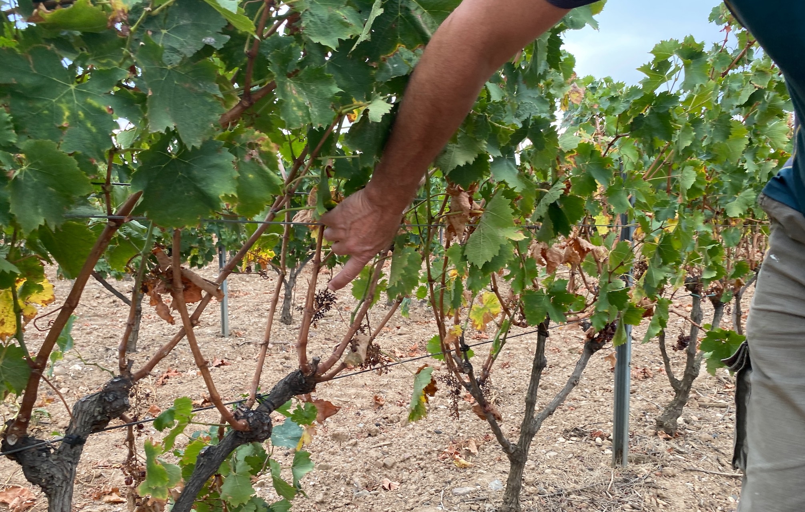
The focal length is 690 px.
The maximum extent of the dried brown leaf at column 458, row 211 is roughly 11 cm.
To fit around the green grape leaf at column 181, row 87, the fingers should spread 15 cm.
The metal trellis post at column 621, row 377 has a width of 4 cm.
